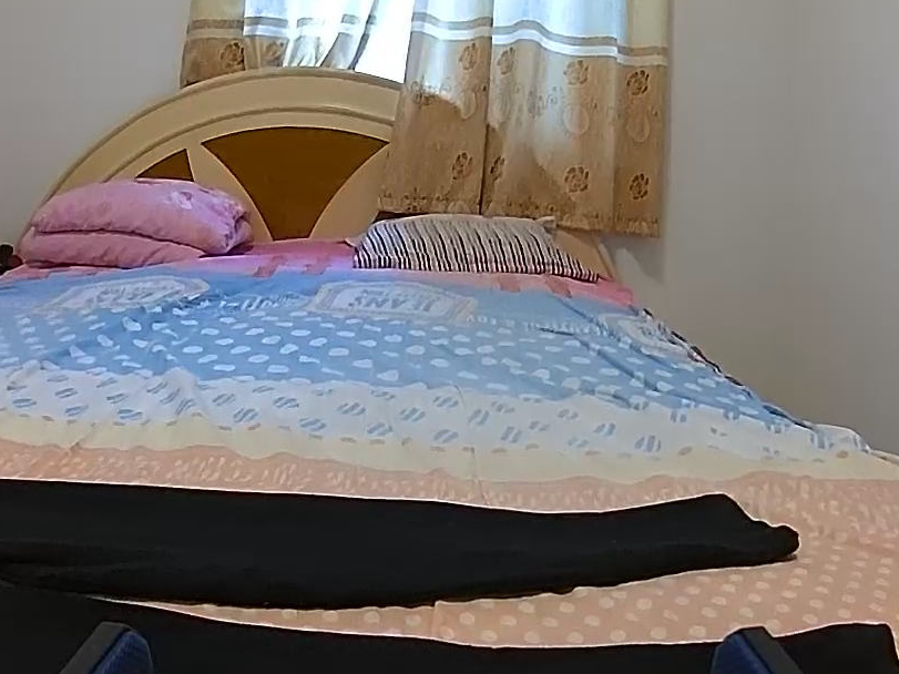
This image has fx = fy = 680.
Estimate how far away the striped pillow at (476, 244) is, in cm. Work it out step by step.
Real span ≈ 52.9 cm
Endpoints: (360, 238), (562, 250)
Span in the image = √((562 - 360)² + (250 - 238)²) = 202 px
Distance from the camera = focal length · real span / span in the image = 680 · 52.9 / 202 = 178.1 cm
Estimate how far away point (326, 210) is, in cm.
197.9
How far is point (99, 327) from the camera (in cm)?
103.6
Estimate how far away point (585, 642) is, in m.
0.365
